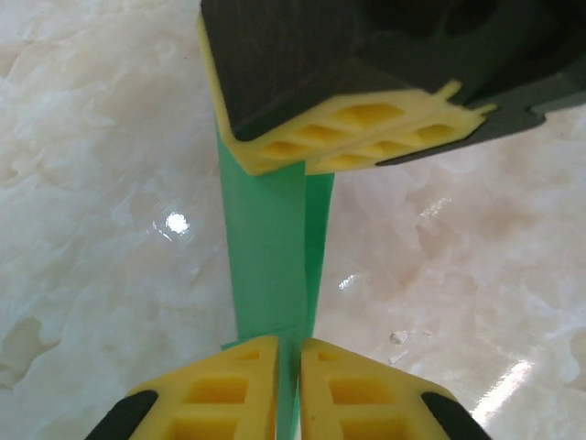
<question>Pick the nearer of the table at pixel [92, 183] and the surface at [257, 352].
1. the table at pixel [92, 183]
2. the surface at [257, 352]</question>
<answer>2</answer>
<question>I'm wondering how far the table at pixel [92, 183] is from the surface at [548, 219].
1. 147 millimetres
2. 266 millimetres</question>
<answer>2</answer>
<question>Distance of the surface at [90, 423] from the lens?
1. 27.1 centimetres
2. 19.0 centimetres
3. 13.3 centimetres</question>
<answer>2</answer>
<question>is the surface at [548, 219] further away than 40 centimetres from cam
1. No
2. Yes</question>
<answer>1</answer>
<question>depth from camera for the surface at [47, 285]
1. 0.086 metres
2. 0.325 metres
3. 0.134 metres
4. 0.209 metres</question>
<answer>4</answer>
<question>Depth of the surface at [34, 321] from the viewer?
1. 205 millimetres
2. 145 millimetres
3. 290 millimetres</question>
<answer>1</answer>
